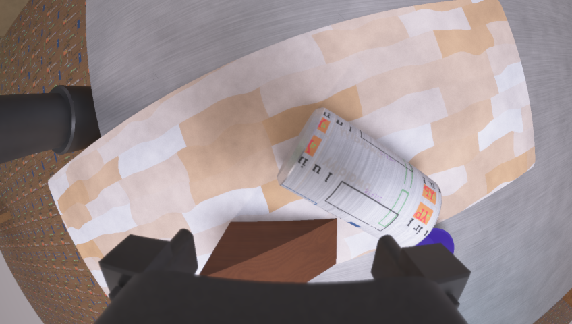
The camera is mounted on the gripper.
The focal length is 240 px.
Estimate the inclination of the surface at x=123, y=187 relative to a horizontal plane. Approx. 0 deg.
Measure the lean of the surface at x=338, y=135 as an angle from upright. Approx. 50 deg.
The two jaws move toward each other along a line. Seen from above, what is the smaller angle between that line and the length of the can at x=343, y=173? Approx. 28 deg.
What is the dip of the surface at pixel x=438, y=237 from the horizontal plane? Approx. 46 deg.
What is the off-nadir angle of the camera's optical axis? Approx. 12 deg.
